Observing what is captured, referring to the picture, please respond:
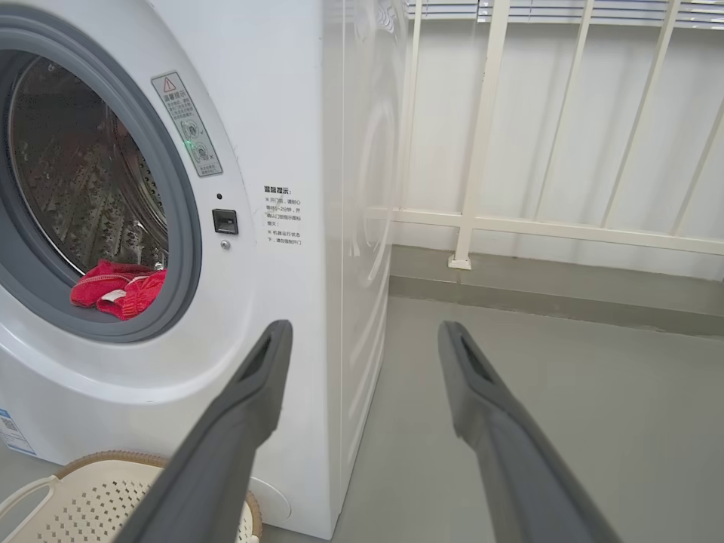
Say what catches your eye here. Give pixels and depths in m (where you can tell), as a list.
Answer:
- white railing (549,227): 1.187 m
- grey rubber ring (115,289)

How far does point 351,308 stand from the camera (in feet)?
1.410

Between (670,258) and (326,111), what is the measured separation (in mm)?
1478

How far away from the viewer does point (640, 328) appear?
109.6 centimetres

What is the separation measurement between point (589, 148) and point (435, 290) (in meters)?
0.660

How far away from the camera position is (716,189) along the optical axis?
1.174 metres

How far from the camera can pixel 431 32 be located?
3.802 ft

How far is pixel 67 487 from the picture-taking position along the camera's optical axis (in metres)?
0.443

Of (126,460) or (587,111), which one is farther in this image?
(587,111)

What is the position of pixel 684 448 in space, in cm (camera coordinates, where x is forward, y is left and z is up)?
(69.2, -63.8, -34.8)

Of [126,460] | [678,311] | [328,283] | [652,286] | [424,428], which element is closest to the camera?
[328,283]

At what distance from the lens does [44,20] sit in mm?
298

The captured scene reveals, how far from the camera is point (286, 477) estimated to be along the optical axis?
0.445 m

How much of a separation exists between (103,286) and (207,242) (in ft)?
0.782

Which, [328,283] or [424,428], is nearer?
[328,283]

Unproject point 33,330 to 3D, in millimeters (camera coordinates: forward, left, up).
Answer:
(463, 436, -78)

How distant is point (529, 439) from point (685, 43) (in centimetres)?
148.7

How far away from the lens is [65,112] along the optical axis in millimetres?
616
